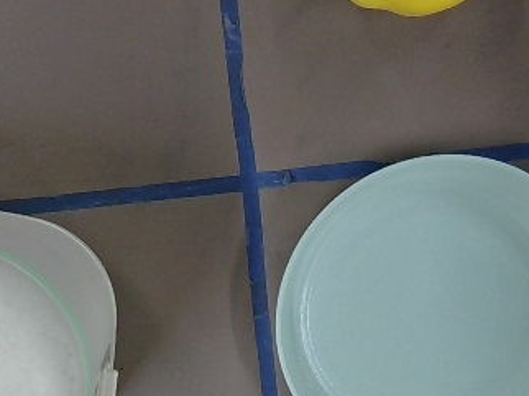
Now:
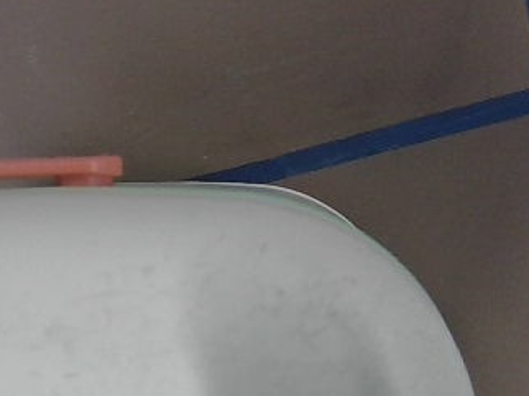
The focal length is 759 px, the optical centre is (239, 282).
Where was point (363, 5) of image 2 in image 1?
[126, 103]
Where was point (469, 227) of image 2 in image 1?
[182, 261]
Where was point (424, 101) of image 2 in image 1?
[160, 173]
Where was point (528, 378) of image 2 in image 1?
[212, 367]
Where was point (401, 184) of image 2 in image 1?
[140, 227]
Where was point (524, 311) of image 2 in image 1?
[214, 322]
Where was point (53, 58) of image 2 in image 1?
out of view
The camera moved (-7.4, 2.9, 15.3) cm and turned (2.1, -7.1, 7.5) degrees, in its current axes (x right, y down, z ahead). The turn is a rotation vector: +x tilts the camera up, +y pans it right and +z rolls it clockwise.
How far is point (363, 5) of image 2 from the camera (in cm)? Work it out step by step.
In image 1: (126, 103)
Lens distortion: small
Corrected for the turn = (126, 103) rotated by (-2.1, 7.1, -7.5) degrees = (201, 144)
Disparity in x = 201 - 363 = -162 px
Pixels from centre = 201 - 239 = -38 px
Depth = (focal length * move right - pixels from centre * move ahead) / disparity = (759 * (-7.4) - (-38) * 15.3) / (-162) = (-5616.6 - (-581.4)) / (-162) = -5035.2 / (-162) = 31.1 cm
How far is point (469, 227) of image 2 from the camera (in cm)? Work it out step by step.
In image 1: (182, 261)
Lens distortion: small
Corrected for the turn = (182, 261) rotated by (-2.1, 7.1, -7.5) degrees = (276, 290)
Disparity in x = 276 - 469 = -193 px
Pixels from centre = 276 - 239 = 37 px
Depth = (focal length * move right - pixels from centre * move ahead) / disparity = (759 * (-7.4) - 37 * 15.3) / (-193) = (-5616.6 - 566.1) / (-193) = -6182.7 / (-193) = 32.0 cm
